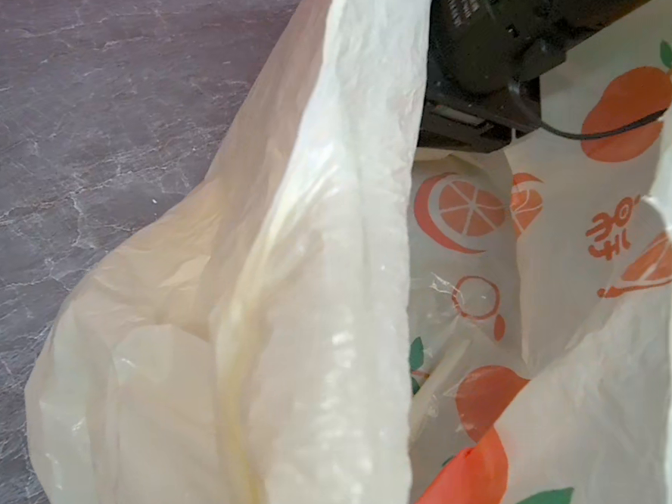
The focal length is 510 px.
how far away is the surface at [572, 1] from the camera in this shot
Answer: 0.188 m
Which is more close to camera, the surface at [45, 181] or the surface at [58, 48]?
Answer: the surface at [45, 181]
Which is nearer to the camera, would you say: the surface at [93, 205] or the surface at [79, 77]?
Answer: the surface at [93, 205]
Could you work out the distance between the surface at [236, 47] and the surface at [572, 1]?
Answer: 0.328 m
